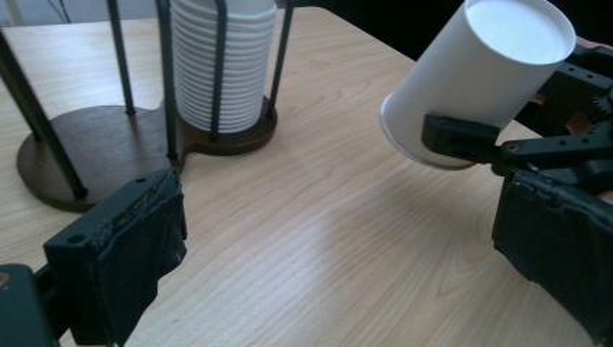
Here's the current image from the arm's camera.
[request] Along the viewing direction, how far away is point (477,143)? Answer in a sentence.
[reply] The estimated depth of point (477,143) from the camera is 173 mm.
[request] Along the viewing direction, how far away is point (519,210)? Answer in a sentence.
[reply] The estimated depth of point (519,210) from the camera is 78 mm.
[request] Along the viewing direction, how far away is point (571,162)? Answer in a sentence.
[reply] The estimated depth of point (571,162) from the camera is 160 mm.
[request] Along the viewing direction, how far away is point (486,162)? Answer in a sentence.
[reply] The estimated depth of point (486,162) from the camera is 175 mm.
